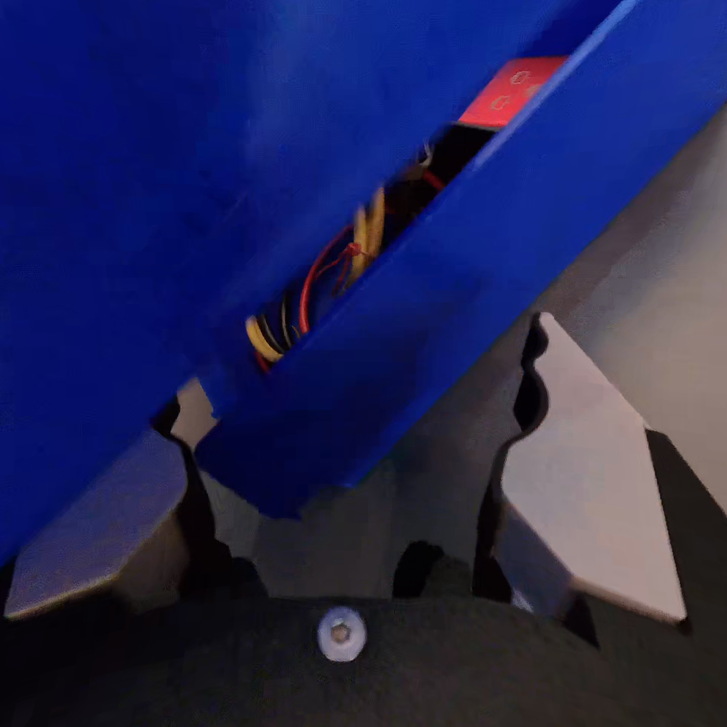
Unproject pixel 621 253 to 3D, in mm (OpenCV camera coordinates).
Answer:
(116, -51, 193)

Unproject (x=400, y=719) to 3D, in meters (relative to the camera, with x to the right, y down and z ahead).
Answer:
(0.004, 0.036, 0.045)

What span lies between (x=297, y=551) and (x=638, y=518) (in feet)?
0.536

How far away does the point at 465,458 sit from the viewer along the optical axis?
18.4cm

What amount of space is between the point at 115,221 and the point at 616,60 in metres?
0.147

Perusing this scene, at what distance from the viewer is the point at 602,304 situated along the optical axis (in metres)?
0.187

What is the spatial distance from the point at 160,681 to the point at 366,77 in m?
0.072

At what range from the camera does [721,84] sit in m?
0.180

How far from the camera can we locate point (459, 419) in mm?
193

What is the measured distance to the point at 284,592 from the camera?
195mm

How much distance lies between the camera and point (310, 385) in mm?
129

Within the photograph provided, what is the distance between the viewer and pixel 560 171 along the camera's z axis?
5.52 inches

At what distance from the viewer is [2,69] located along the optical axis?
0.030m

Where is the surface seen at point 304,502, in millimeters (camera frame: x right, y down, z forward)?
(-25, 55, 170)

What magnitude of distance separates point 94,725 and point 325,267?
0.244 meters

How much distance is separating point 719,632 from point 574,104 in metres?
0.129

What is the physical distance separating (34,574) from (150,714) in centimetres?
2.9

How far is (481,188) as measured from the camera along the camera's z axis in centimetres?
12.0
